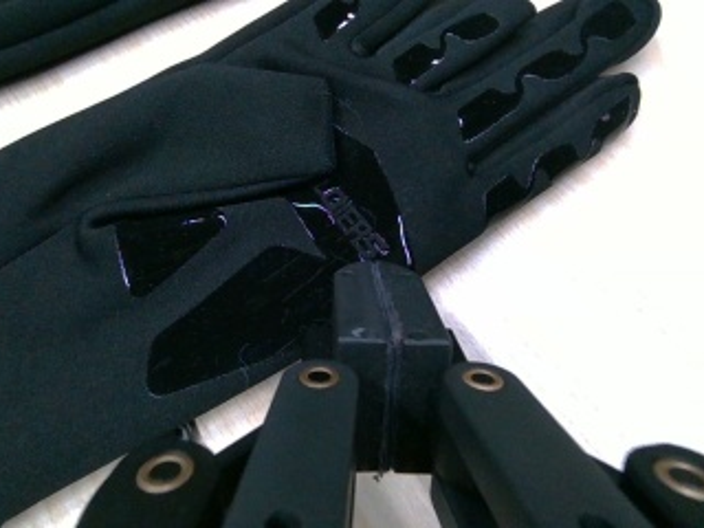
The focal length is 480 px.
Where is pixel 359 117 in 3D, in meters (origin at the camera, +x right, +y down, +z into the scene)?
(0.002, -0.047, 0.152)

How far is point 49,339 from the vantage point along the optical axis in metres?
0.121

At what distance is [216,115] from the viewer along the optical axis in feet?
0.504

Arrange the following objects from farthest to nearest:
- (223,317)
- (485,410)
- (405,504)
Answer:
(223,317) → (405,504) → (485,410)

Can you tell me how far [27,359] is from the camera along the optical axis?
4.60 inches

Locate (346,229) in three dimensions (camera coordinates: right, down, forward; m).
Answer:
(-0.002, -0.010, 0.137)

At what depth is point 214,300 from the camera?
0.128 meters

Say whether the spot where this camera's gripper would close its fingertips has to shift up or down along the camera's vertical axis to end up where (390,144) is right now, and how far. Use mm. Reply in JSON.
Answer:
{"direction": "up", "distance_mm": 42}

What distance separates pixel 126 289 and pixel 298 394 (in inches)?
3.40

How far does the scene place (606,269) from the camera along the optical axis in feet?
0.465

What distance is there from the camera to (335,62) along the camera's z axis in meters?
0.164

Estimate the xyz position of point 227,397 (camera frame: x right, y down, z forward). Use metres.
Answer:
(-0.031, 0.033, 0.116)

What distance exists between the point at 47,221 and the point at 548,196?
0.508ft

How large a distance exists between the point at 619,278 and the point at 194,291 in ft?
0.394

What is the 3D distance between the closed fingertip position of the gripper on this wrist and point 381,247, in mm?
25

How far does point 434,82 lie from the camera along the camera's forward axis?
0.515 feet

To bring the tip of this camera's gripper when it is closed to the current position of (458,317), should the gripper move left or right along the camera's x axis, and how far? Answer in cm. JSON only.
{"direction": "right", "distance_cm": 2.7}

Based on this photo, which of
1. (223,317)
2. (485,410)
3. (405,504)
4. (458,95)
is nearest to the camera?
(485,410)

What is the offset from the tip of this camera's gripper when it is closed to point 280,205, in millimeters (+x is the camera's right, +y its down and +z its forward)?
(-24, -24, 29)

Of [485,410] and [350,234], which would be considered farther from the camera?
[350,234]

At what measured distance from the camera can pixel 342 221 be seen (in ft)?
0.454

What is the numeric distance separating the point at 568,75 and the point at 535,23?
0.025 meters

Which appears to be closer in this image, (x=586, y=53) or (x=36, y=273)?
(x=36, y=273)

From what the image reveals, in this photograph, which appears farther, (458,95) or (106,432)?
(458,95)

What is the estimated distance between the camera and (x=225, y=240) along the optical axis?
0.137 m

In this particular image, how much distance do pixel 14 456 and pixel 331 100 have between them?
131 mm

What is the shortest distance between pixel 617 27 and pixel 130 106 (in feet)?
0.527
